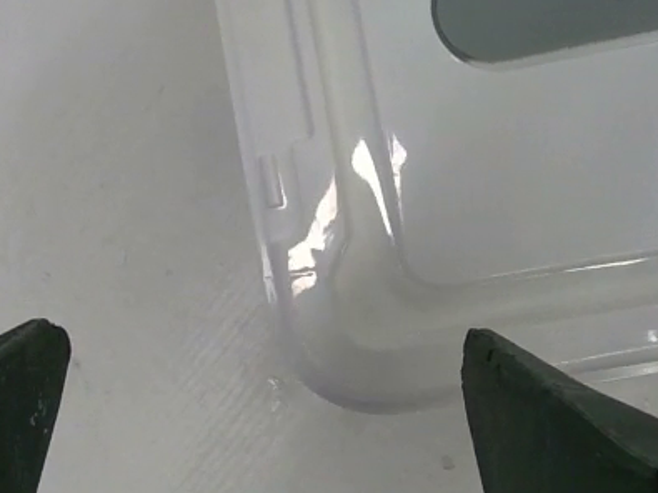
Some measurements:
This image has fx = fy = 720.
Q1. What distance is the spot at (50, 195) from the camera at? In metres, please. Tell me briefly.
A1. 0.366 m.

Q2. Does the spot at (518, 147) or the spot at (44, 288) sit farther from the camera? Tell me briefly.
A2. Probably the spot at (44, 288).

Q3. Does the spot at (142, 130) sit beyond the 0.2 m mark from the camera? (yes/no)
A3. yes

